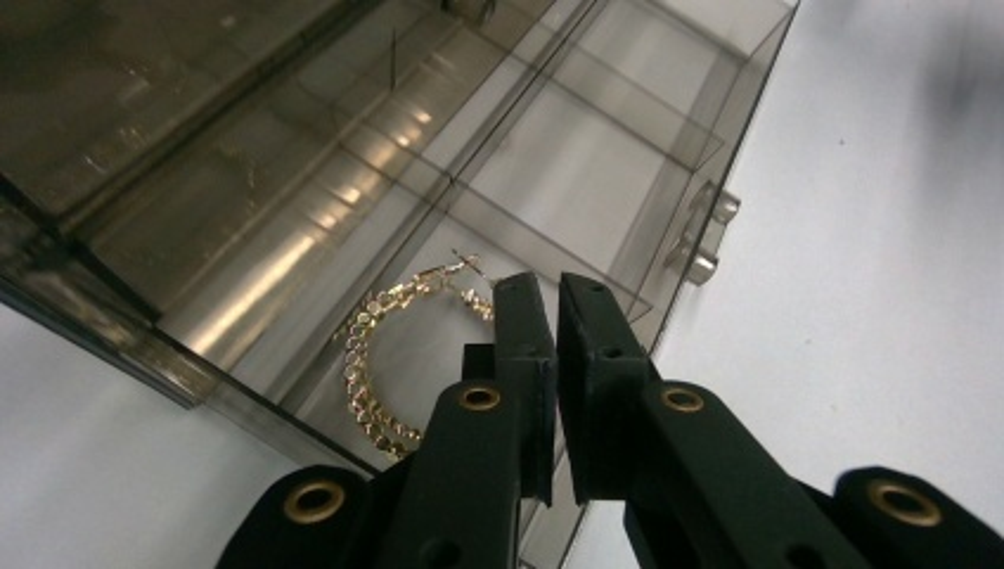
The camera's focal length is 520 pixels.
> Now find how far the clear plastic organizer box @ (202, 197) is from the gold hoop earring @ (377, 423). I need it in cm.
about 7.1 cm
